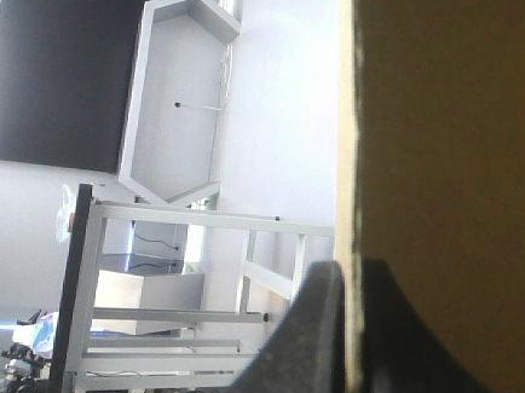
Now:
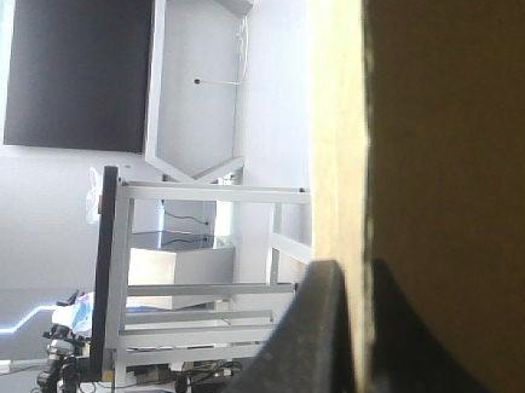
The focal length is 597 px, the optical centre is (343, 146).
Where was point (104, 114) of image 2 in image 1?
[81, 131]
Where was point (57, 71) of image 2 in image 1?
[36, 86]
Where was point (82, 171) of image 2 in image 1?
[54, 188]
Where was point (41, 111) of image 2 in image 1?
[16, 125]
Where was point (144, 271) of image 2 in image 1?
[110, 294]
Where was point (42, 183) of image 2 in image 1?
[11, 198]
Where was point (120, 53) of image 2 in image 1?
[101, 72]
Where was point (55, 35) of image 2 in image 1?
[36, 50]
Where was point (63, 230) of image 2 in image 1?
[29, 247]
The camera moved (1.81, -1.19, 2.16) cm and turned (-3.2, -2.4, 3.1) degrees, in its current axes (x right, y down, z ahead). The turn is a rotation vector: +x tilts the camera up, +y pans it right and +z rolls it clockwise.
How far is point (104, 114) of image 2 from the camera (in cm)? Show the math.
Same point in image 1: (81, 131)
Lens distortion: small
Without the rotation = (81, 131) rotated by (3.2, 2.4, -3.1) degrees = (108, 111)
Shift in x = 108 - 104 = 4 px, too small to triangulate
Depth by eye ≈ 390.1 cm
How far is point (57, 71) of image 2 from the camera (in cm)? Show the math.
Same point in image 1: (36, 86)
Lens distortion: small
Without the rotation = (36, 86) rotated by (3.2, 2.4, -3.1) degrees = (62, 70)
Shift in x = 62 - 57 = 5 px, too small to triangulate
Depth by eye ≈ 381.8 cm
